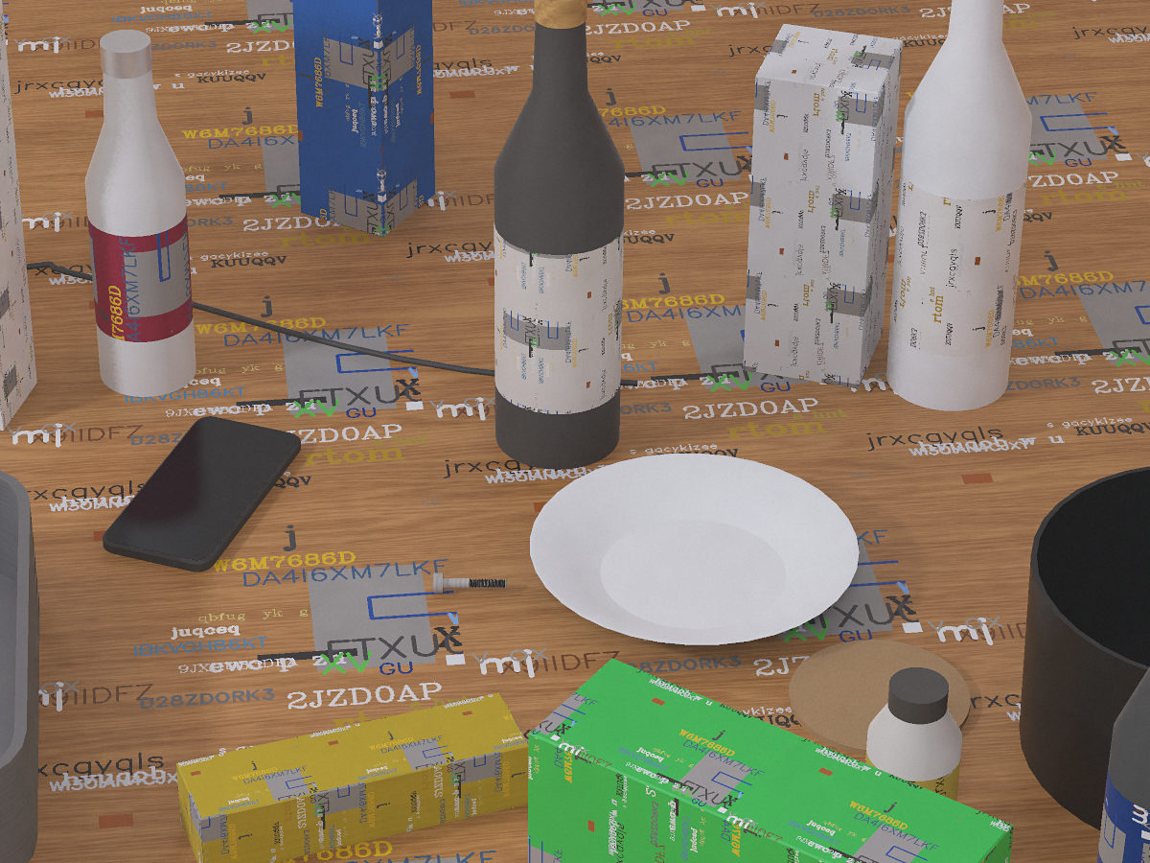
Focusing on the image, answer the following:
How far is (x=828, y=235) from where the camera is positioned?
2100mm

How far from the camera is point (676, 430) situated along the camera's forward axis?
2114 mm

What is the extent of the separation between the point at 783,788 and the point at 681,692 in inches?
2.86

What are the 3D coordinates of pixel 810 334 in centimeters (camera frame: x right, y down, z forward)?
(14.6, -6.0, 214.2)

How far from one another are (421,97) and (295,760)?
0.647 metres

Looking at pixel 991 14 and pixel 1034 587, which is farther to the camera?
pixel 991 14

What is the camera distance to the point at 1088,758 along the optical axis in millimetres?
1786

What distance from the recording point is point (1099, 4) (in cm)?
260.2

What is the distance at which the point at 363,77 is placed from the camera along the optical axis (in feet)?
7.361

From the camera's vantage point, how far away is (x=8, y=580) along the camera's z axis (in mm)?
1973

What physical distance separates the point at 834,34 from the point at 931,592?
1.174 ft

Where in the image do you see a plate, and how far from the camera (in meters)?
[694,548], 2.004 meters

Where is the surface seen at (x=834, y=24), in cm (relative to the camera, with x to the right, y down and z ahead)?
(19.3, -30.3, 257.0)

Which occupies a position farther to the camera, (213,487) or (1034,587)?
(213,487)

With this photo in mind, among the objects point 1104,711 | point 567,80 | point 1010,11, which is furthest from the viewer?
point 1010,11

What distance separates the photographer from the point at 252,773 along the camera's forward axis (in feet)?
5.818

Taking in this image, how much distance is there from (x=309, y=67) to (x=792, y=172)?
36.3 cm

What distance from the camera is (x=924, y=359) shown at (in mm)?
2120

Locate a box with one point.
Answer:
(354,782)
